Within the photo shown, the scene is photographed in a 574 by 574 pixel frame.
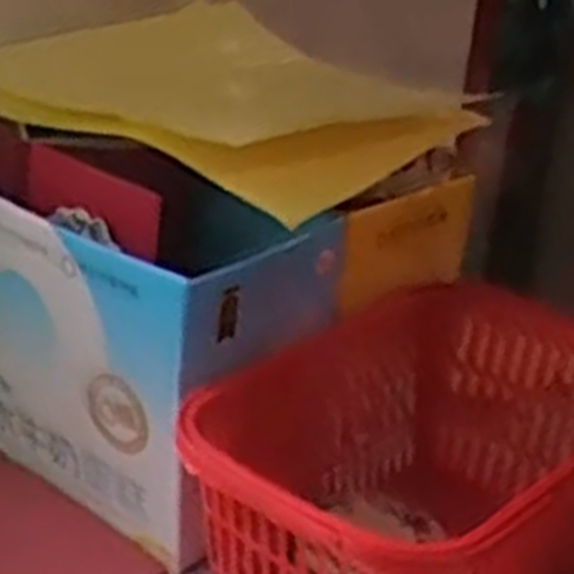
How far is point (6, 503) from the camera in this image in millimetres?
621

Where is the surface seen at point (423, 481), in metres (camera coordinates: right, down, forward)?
(0.075, 0.107, 0.649)

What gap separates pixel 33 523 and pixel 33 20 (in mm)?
270

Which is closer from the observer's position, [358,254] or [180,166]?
[180,166]

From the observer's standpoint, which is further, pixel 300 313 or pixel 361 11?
pixel 361 11

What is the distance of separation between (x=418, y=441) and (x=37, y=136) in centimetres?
25.7

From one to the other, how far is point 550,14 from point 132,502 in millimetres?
1112

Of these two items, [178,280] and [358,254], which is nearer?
[178,280]

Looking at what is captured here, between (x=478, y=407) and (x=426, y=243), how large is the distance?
0.307 feet

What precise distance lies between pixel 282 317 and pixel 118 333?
0.078m

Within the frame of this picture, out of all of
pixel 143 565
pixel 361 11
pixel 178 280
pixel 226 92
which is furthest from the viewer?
pixel 361 11

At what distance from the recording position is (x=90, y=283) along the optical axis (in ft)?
1.785

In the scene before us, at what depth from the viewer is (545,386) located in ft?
2.051

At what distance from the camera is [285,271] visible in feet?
1.827

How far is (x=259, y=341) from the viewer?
55.8 centimetres

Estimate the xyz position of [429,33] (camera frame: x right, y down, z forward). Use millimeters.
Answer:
(151, -267, 1282)

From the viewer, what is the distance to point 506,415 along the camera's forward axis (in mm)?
639

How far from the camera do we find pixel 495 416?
643mm

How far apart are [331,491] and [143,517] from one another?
96 mm

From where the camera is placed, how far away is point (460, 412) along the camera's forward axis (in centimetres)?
65.1

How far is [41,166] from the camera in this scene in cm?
57.9

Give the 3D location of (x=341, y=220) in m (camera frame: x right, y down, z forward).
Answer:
(0.026, -0.032, 0.580)

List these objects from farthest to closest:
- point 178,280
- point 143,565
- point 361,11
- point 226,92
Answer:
point 361,11 > point 226,92 > point 143,565 > point 178,280
